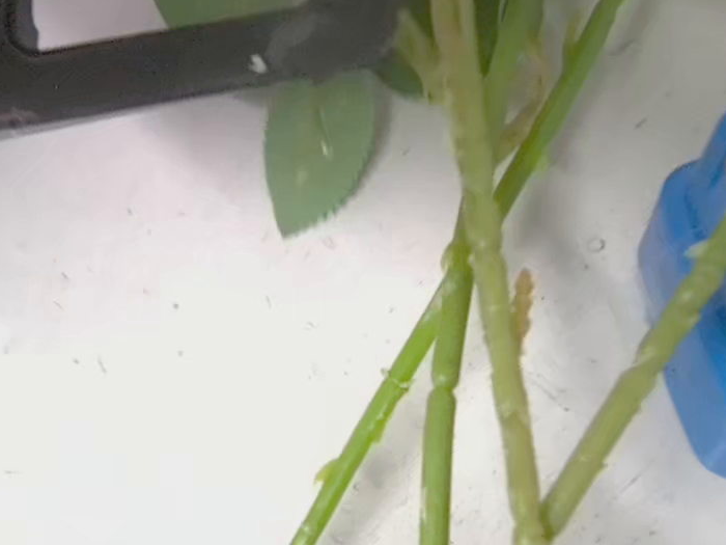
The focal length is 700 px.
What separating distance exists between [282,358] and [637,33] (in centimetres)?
10.5

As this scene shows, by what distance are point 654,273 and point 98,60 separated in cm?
10.1

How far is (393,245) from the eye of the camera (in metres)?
0.16

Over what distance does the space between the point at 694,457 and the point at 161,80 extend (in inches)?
4.42

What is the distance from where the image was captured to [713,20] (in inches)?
6.76

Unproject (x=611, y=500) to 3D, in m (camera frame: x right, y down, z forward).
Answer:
(0.047, 0.041, 0.132)

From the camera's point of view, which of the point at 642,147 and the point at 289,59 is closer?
the point at 289,59

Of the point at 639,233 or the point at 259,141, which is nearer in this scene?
the point at 639,233

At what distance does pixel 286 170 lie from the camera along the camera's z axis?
0.17 m

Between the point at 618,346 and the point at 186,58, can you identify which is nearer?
the point at 186,58

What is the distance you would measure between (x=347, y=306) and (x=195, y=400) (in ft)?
0.13

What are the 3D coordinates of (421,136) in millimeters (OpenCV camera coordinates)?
(13, -28, 172)

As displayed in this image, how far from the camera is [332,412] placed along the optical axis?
14.9 cm

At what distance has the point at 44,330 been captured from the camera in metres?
0.17

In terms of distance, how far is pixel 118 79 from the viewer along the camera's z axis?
10.6 cm

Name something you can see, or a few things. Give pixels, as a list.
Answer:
- bouquets (478, 242)

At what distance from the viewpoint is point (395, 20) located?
0.381ft

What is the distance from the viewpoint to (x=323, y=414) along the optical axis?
0.490 ft
